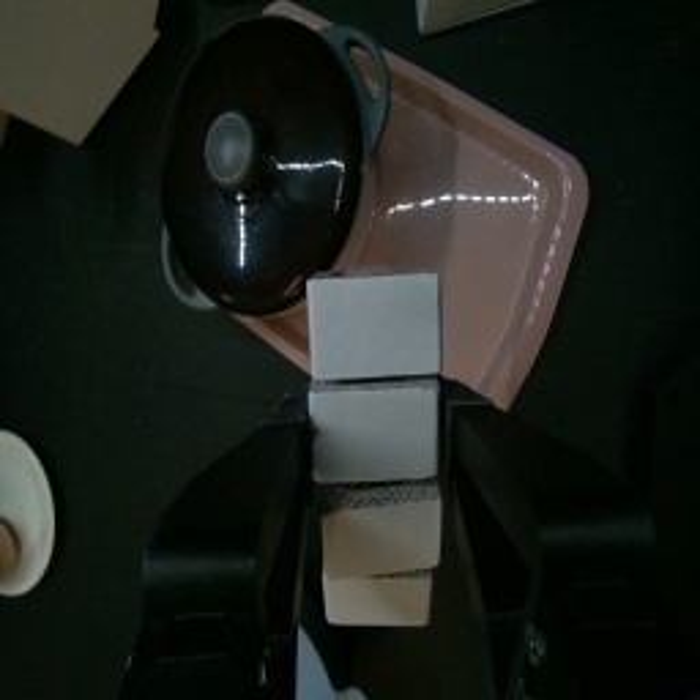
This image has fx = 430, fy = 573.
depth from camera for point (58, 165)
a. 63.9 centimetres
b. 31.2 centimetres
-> b
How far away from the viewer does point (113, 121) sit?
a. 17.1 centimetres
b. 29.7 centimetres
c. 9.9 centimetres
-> b
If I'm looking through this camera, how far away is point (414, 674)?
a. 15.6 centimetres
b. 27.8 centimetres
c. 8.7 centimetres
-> b
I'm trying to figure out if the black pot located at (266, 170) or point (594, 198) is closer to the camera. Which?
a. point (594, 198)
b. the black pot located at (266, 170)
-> b
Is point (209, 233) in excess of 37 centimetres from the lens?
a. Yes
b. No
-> b
